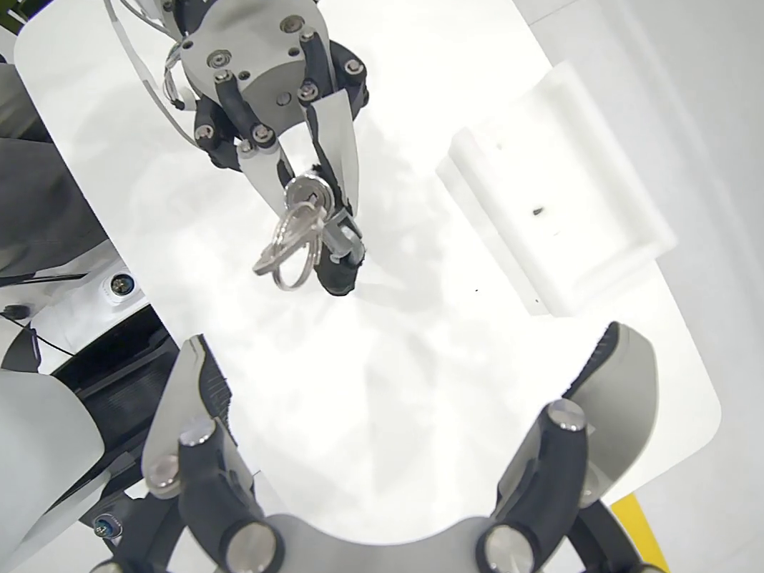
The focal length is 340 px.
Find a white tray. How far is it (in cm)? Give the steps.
Position in the image: (578, 190)
Edges: (499, 114), (617, 291)
Size in pixels = sqrt((617 - 499)^2 + (291 - 114)^2) = 213 px
Real size ≈ 26.0 cm
Distance from the camera = focal length * real size / size in pixels = 340 * 26.0 / 213 = 41.5 cm
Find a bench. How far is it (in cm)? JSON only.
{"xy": [448, 61], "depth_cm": 41.4}
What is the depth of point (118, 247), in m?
0.44
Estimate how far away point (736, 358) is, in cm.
109.4
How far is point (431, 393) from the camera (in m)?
0.46
